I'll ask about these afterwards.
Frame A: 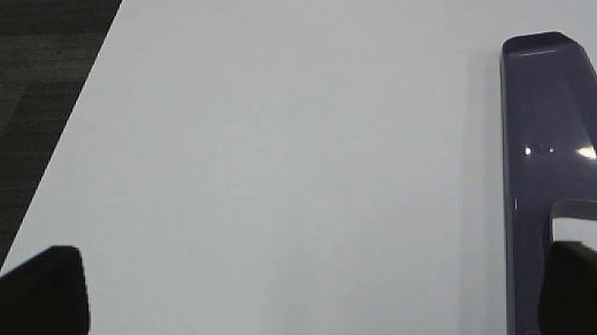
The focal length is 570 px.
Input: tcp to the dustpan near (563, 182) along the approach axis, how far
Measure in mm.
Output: About 299 millimetres.
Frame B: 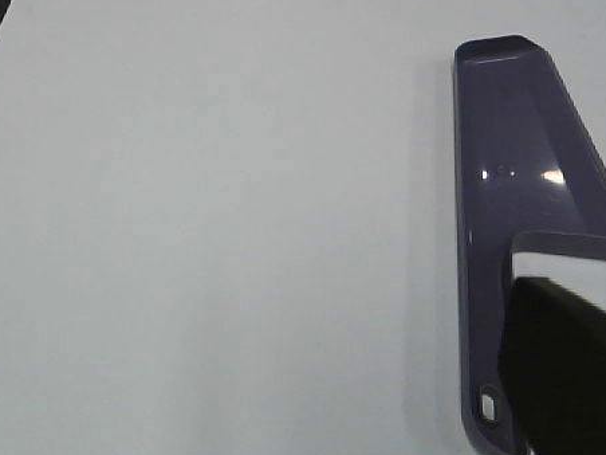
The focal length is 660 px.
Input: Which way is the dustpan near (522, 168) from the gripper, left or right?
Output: I'd say right.
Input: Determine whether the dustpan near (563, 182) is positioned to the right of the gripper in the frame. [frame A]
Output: Yes
